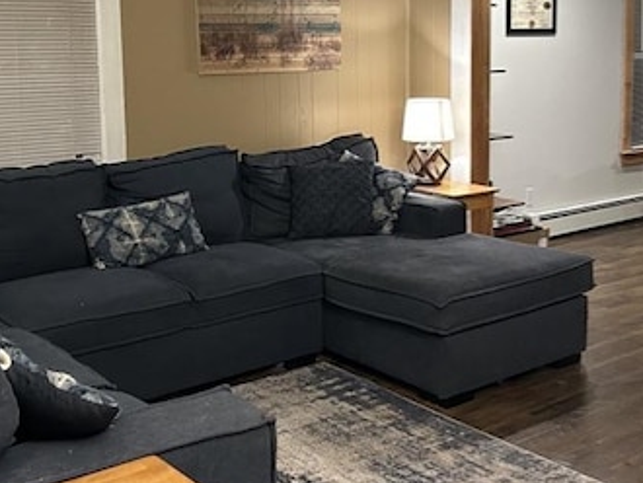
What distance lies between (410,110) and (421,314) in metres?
1.77

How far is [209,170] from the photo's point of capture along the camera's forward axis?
4.43m

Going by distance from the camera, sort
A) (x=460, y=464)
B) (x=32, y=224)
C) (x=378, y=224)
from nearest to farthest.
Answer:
(x=460, y=464) < (x=32, y=224) < (x=378, y=224)

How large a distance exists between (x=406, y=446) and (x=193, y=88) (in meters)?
2.19

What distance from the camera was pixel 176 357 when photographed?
380cm

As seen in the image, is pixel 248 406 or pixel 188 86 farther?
pixel 188 86

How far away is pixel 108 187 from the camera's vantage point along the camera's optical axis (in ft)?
13.8

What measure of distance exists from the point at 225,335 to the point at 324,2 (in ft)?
6.92

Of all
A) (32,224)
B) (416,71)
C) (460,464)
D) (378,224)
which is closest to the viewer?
(460,464)

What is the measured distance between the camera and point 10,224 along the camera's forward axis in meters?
3.84

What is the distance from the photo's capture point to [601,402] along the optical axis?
383 centimetres

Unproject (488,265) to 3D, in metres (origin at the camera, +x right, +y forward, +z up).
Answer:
(0.69, 3.96, -0.10)

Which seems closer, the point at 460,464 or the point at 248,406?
the point at 248,406

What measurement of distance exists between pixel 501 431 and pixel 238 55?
7.69ft

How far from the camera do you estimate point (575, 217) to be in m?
6.81

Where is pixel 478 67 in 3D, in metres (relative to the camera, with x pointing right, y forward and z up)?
(0.90, 5.37, 1.00)

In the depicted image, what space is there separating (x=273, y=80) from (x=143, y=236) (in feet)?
4.48

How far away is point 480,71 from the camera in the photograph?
5387mm

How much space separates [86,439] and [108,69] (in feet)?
8.97

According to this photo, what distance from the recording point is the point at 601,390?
13.0 feet

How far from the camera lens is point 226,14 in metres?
4.74

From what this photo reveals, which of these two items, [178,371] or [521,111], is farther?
[521,111]

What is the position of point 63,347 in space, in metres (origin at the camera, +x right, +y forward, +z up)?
(-0.94, 3.47, -0.38)
